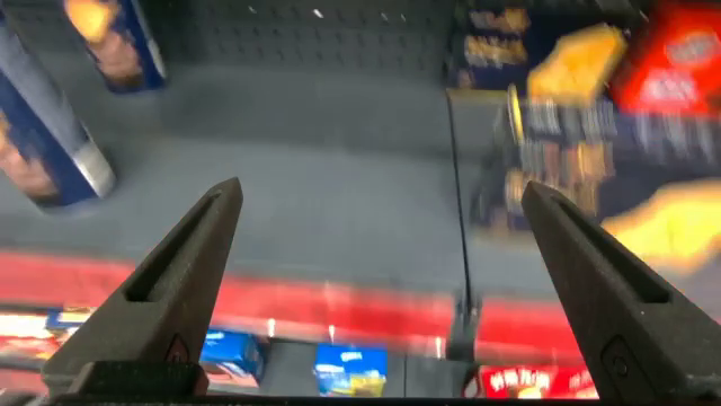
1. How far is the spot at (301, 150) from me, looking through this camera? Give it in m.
roughly 0.37 m
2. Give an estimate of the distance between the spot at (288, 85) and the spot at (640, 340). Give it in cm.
roughly 43 cm
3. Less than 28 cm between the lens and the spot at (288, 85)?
nope
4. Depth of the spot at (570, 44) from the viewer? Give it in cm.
roughly 41 cm
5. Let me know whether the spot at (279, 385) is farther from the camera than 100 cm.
nope
